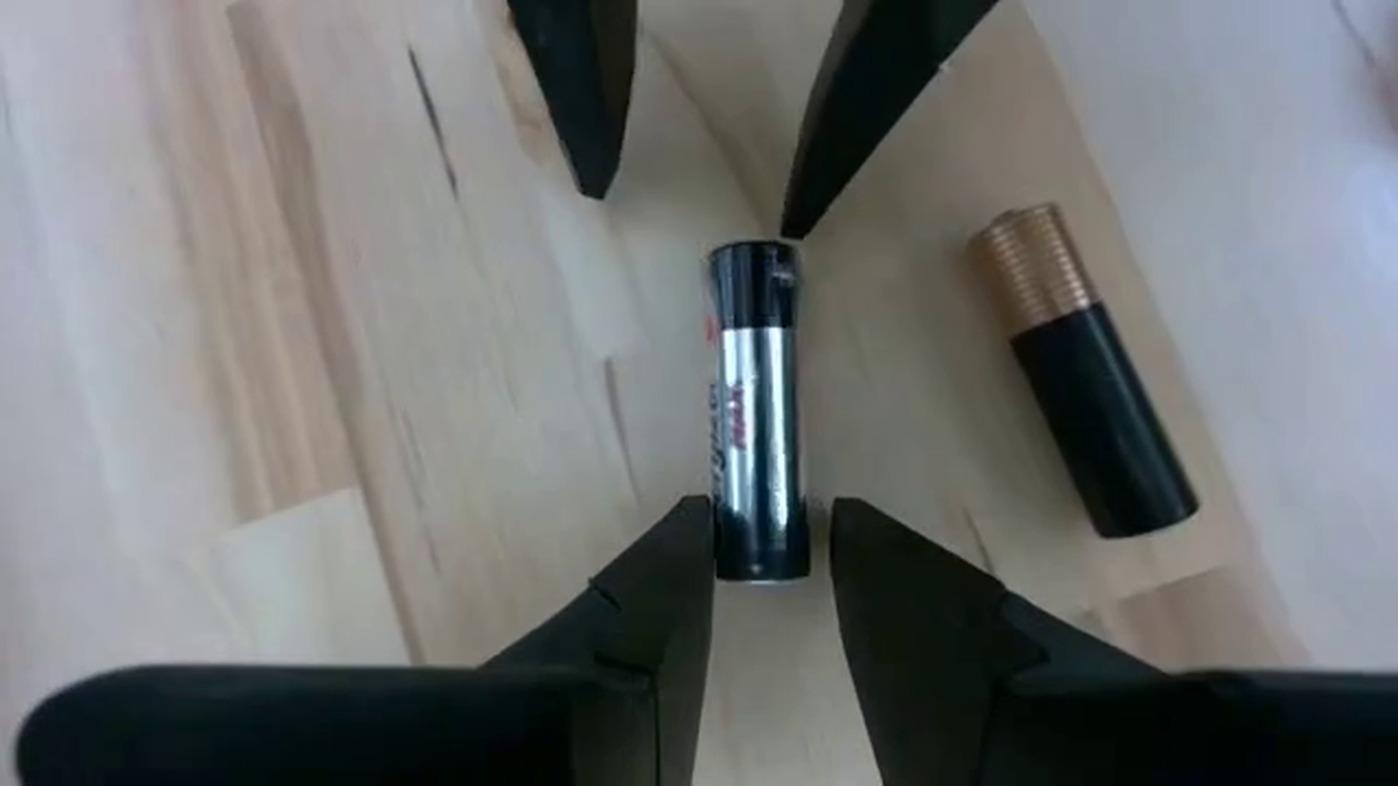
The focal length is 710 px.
the silvery cylindrical battery at column 759, row 501 real-world length - 4.9cm
the silvery cylindrical battery at column 759, row 501 - width - 1.3cm
the copper-and-black battery at column 1075, row 361 length - 4.9cm
the copper-and-black battery at column 1075, row 361 width - 1.3cm
